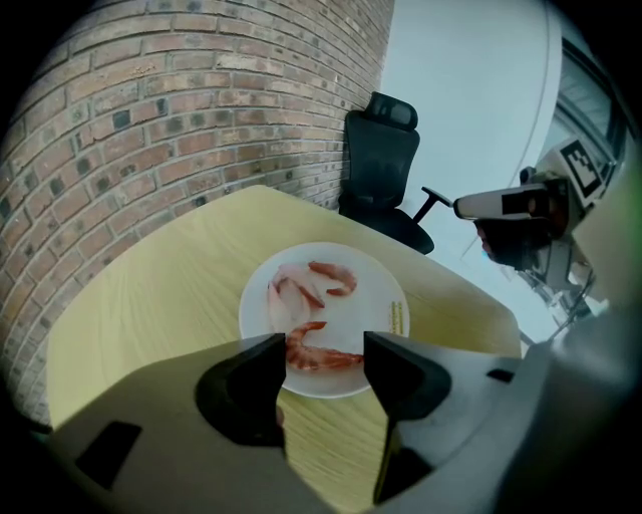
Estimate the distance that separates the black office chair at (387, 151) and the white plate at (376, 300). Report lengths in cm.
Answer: ~100.3 cm
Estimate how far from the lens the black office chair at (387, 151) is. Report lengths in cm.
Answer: It's about 77.3 cm away.
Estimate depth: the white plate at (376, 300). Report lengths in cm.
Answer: It's 14.3 cm away.
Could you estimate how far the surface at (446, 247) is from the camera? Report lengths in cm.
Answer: About 102.7 cm.
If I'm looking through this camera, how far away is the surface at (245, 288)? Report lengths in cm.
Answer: I'd say 13.1 cm.
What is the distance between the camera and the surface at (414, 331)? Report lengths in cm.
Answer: Close to 12.6 cm.
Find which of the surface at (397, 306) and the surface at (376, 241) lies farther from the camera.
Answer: The surface at (376, 241) is the farther one.
